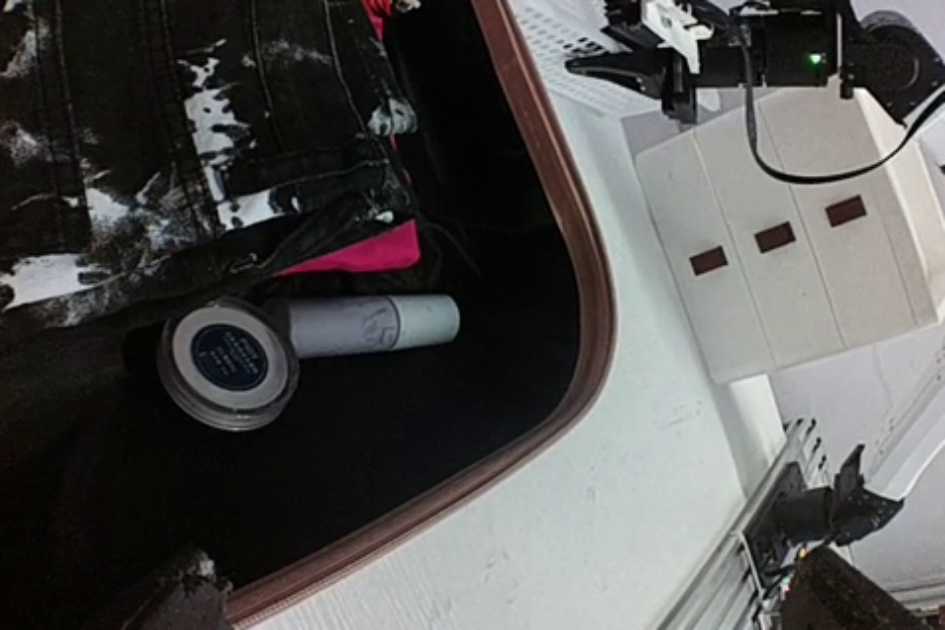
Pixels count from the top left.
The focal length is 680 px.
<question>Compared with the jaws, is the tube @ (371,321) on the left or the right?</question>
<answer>left</answer>
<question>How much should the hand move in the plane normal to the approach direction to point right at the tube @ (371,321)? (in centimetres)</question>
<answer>left by 7 cm, down by 9 cm</answer>
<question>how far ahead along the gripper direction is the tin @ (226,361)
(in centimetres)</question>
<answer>16 cm</answer>
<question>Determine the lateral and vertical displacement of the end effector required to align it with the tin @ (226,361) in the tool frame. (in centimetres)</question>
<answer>left by 12 cm, down by 7 cm</answer>
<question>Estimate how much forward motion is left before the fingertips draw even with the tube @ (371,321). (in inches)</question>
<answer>9 in</answer>
